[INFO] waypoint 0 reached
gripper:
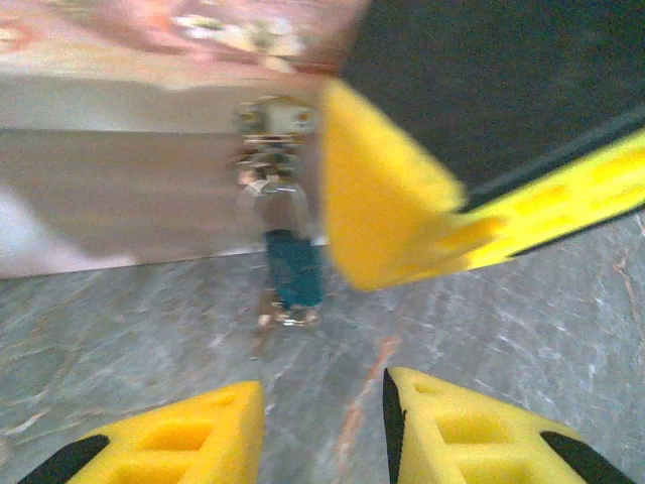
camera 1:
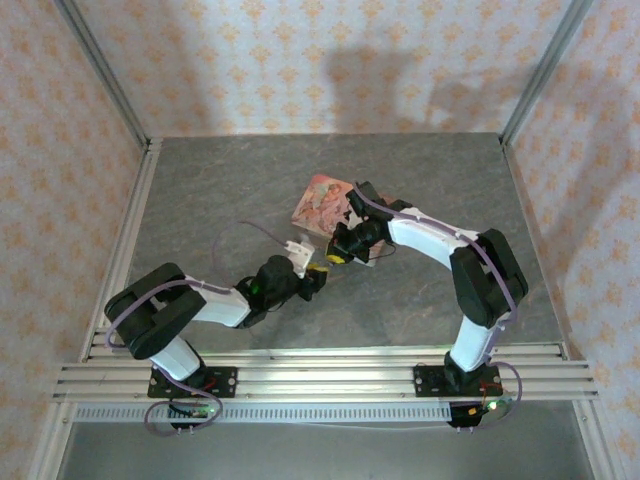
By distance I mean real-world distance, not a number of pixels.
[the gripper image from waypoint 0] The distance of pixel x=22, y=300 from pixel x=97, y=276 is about 1.0 in.
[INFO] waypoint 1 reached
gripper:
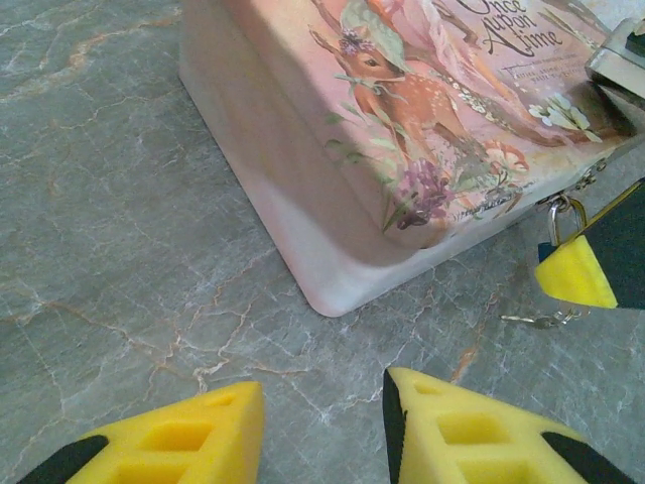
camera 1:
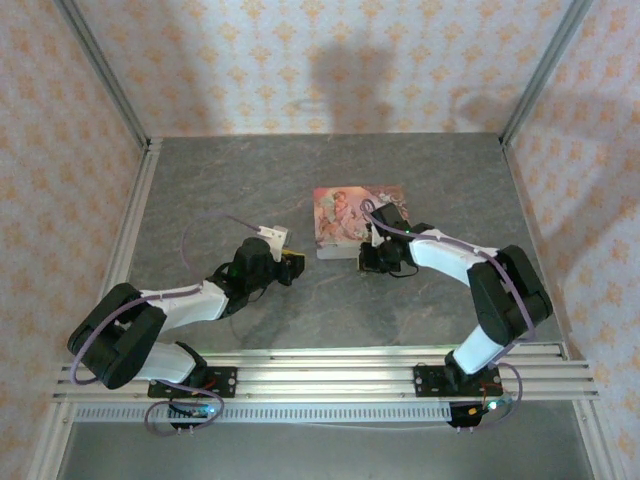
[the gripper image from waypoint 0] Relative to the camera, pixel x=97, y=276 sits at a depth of 5.9 in.
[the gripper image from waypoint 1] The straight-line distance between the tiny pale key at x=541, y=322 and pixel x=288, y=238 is 6.3 in.
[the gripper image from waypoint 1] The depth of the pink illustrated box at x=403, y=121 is 5.1 in.
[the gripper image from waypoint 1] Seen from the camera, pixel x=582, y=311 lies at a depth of 9.7 in.
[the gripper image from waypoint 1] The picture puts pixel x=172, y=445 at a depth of 2.8 in.
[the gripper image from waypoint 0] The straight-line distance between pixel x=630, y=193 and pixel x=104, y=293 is 6.3 in.
